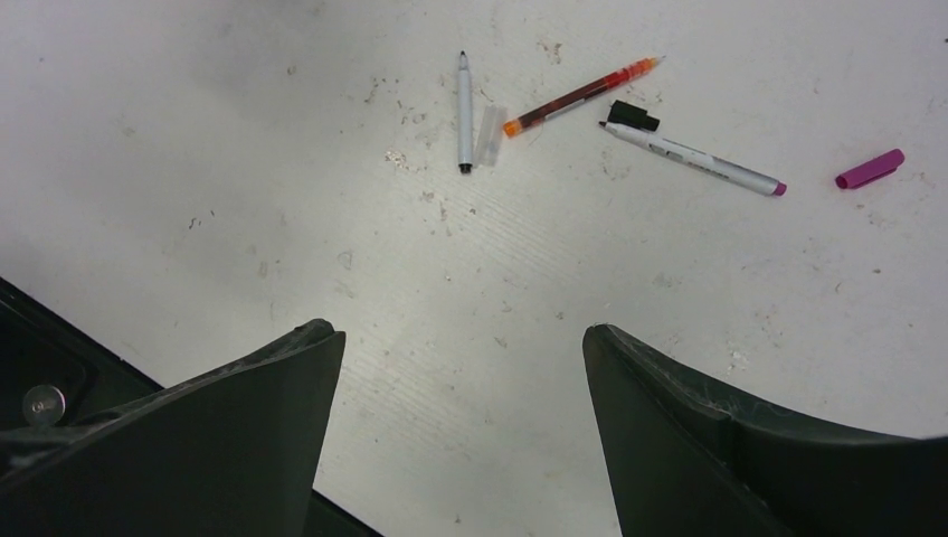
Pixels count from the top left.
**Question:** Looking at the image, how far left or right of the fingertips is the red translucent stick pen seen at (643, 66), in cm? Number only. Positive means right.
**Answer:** 12

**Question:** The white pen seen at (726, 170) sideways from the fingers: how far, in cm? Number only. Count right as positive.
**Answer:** 18

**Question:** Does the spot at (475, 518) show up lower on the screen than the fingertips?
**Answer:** yes

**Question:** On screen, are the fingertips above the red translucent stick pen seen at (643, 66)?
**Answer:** no

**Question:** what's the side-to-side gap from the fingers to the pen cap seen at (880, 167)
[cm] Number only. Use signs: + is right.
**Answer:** 28

